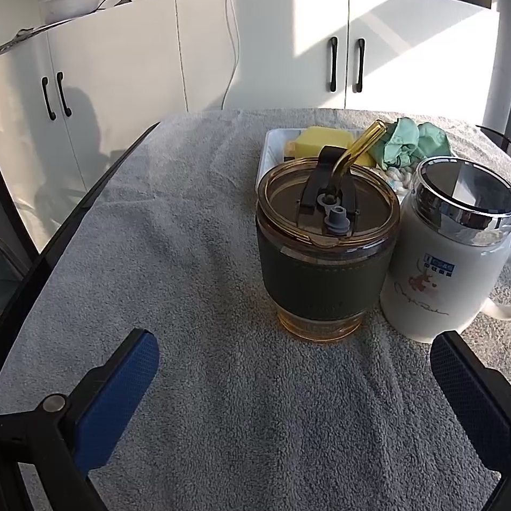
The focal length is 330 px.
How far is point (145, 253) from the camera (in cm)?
31.5
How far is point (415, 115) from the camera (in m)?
0.649
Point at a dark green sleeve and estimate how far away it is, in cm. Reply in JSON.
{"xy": [324, 287], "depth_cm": 18.8}
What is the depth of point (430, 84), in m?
0.691
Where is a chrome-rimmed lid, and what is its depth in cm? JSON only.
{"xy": [467, 196], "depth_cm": 17.7}
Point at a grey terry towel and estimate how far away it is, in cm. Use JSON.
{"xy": [188, 272], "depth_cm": 29.6}
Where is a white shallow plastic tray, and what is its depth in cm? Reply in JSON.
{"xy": [271, 148], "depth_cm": 44.3}
